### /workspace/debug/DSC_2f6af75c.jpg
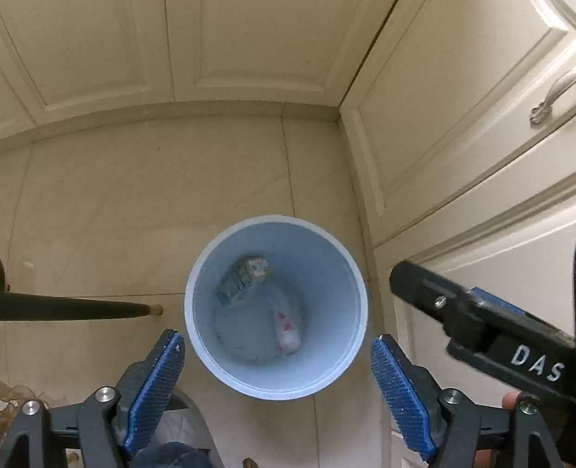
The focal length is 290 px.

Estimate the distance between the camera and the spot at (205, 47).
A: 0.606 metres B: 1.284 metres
A: 0.606 metres
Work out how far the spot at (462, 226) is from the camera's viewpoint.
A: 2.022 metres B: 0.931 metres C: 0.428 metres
C: 0.428 metres
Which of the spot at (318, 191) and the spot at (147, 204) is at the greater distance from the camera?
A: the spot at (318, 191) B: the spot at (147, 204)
A: the spot at (318, 191)
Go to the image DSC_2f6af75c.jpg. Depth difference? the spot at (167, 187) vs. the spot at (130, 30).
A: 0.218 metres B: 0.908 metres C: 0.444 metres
A: 0.218 metres
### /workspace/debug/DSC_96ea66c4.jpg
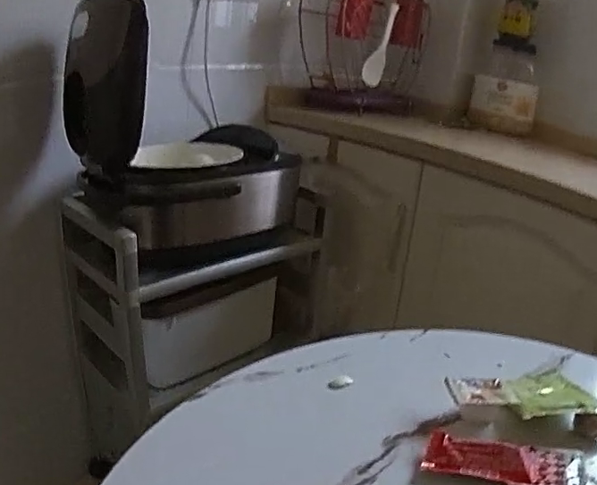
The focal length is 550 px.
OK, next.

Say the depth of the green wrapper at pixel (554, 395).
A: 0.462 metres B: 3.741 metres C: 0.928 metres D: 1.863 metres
A: 0.462 metres
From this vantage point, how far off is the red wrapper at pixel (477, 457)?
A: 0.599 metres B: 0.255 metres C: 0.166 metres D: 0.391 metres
D: 0.391 metres
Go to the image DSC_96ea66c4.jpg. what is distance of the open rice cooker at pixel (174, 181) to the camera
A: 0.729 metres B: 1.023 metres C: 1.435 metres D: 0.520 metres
B: 1.023 metres
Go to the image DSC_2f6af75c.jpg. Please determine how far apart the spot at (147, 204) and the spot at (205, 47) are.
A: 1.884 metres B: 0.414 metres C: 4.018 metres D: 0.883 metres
B: 0.414 metres
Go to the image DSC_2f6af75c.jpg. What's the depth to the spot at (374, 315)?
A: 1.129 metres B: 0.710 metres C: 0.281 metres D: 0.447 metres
B: 0.710 metres
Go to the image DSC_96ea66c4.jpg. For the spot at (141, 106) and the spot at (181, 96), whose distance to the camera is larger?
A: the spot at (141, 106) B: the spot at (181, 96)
B: the spot at (181, 96)
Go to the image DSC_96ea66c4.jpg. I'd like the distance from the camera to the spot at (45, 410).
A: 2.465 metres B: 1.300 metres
B: 1.300 metres
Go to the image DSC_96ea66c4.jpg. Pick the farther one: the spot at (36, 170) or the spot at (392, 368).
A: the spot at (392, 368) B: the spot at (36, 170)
B: the spot at (36, 170)
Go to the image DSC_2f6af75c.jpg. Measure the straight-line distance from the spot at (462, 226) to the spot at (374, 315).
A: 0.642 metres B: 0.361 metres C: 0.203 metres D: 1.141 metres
B: 0.361 metres
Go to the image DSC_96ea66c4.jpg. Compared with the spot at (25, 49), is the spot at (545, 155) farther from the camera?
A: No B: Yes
B: Yes
